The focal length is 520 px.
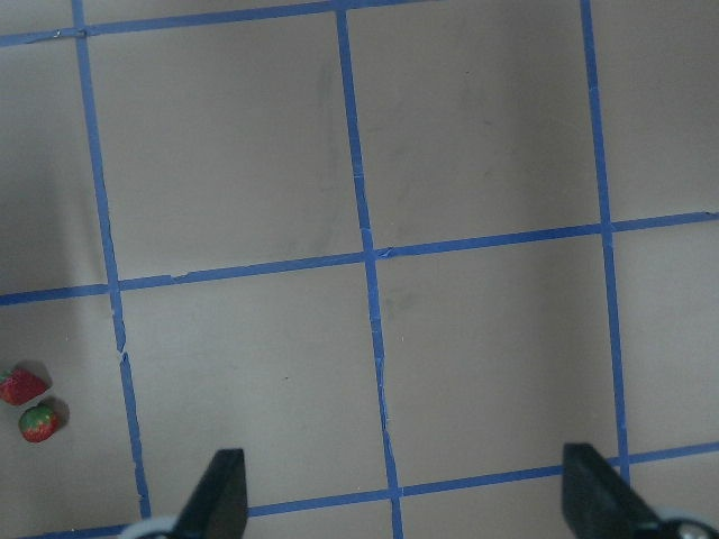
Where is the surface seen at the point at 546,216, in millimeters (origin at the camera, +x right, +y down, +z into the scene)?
(181, -54, 509)

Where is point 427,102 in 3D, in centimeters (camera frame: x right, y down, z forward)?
(6.3, -16.1, 49.6)

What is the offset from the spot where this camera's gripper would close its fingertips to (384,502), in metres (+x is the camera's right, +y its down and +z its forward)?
(0.011, 0.172, 0.358)

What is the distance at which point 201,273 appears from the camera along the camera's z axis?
1.627ft

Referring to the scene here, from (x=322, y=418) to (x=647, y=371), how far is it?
329 millimetres

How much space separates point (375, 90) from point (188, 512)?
444mm

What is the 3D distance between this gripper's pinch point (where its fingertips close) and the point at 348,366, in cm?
35.1

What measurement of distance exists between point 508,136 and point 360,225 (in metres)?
0.167

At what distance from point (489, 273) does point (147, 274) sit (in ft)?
1.075

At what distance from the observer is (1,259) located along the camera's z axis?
48.5 cm

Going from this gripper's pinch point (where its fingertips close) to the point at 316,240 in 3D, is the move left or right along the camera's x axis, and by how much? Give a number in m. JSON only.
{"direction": "left", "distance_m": 0.055}

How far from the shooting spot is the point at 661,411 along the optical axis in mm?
527

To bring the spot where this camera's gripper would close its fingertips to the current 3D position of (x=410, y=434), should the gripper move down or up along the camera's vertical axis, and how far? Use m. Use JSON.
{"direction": "down", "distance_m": 0.103}

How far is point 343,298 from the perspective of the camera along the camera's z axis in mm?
504

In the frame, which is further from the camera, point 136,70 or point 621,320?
point 621,320

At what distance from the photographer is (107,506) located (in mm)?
504

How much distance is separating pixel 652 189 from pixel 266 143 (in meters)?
0.378

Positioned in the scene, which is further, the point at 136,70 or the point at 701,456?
the point at 701,456

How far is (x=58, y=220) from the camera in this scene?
1.593 ft

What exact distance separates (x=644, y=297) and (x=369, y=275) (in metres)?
0.276

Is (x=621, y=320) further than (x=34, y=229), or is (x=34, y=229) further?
(x=621, y=320)

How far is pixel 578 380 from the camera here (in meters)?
0.521

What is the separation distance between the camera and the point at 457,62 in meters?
0.495

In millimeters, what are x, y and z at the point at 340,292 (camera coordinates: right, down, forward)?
(-19, 20, 504)

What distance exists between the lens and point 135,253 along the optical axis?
0.491m
